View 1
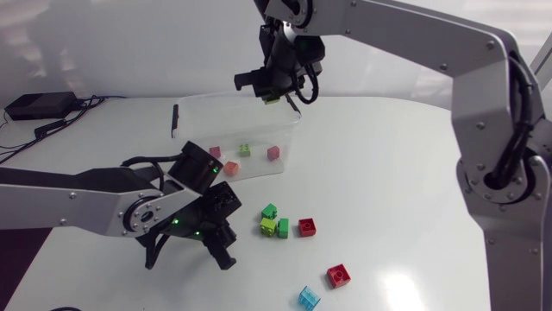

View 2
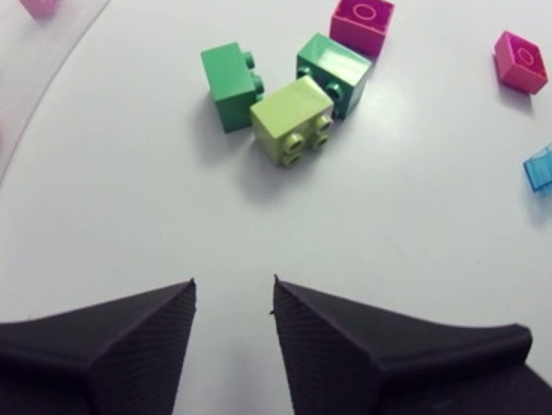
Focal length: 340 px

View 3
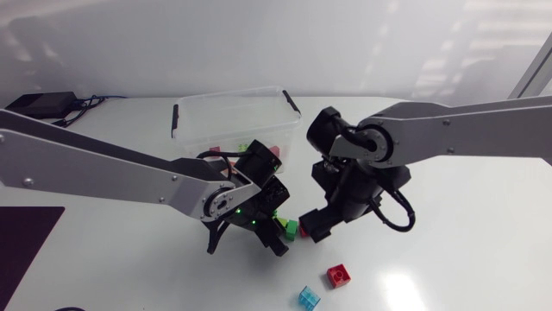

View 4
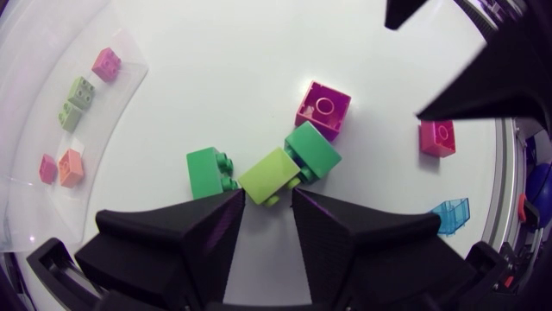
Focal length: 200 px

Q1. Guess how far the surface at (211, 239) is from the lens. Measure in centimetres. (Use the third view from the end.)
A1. Somewhere near 15.7 cm.

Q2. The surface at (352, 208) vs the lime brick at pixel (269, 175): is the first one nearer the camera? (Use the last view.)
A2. Yes.

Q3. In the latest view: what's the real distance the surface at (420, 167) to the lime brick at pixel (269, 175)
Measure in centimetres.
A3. Close to 13.5 cm.

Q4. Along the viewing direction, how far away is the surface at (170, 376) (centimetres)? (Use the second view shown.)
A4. I'd estimate 8.0 cm.

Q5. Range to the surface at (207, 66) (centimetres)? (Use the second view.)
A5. It's 14.6 cm away.

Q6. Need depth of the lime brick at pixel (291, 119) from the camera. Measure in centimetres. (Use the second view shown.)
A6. Its depth is about 14.0 cm.

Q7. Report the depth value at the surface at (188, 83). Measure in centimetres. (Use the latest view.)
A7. Somewhere near 16.9 cm.

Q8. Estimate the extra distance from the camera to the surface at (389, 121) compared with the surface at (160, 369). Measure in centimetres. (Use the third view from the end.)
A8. About 10.1 cm.

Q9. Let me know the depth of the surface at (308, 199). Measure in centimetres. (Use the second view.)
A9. The surface at (308, 199) sits about 16.2 cm away.

